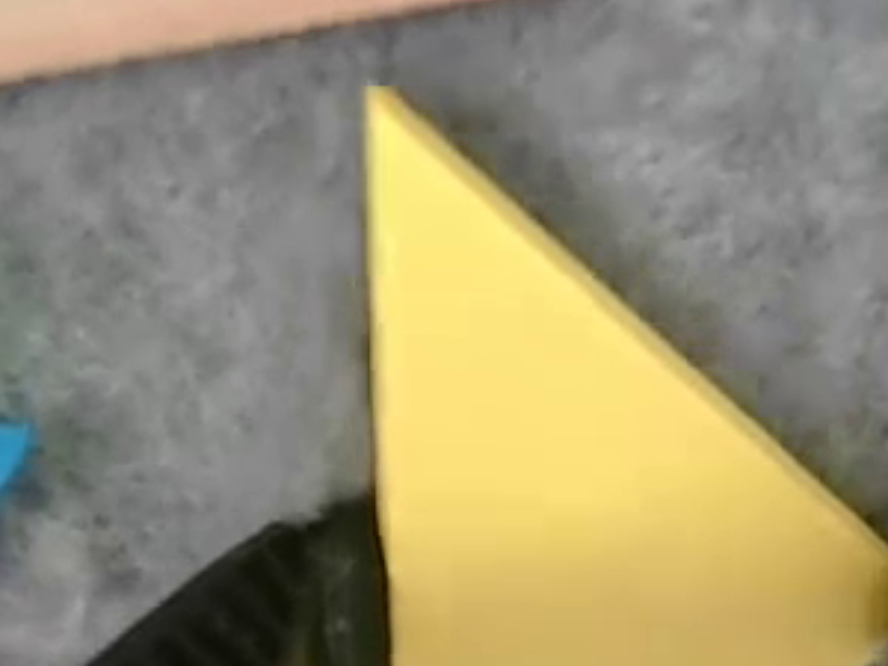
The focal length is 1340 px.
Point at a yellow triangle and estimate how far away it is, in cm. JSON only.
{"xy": [631, 590], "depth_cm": 12.0}
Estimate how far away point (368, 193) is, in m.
0.115
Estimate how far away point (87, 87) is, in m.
0.110
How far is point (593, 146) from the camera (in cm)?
11.1
